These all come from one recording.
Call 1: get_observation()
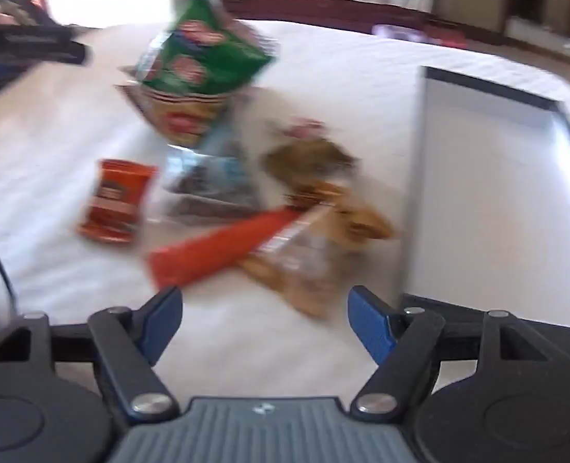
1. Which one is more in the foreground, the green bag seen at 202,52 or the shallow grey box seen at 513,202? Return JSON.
{"answer": "green bag"}
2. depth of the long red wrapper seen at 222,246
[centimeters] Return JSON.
{"answer_cm": 23.2}
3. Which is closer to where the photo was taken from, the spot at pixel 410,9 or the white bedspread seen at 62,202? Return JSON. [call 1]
{"answer": "white bedspread seen at 62,202"}
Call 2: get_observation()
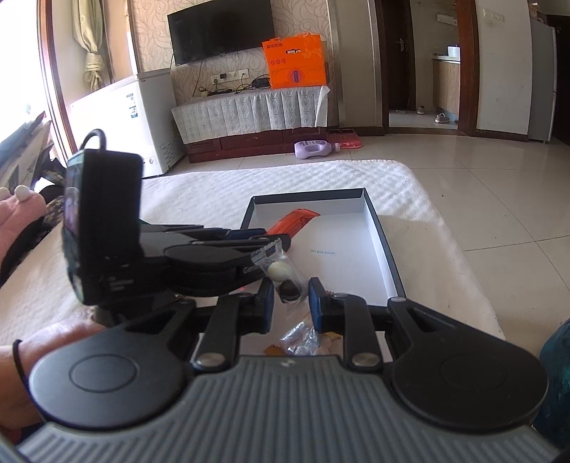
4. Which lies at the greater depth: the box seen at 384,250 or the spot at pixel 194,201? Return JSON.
{"answer": "spot at pixel 194,201"}
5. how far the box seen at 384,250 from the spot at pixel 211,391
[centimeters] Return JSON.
{"answer_cm": 25.2}
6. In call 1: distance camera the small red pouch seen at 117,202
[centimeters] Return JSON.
{"answer_cm": 24.6}
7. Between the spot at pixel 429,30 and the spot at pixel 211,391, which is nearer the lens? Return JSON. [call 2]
{"answer": "spot at pixel 211,391"}
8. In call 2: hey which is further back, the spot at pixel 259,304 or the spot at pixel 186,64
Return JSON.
{"answer": "spot at pixel 186,64"}
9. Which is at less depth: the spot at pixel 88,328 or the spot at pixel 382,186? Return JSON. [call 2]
{"answer": "spot at pixel 88,328"}
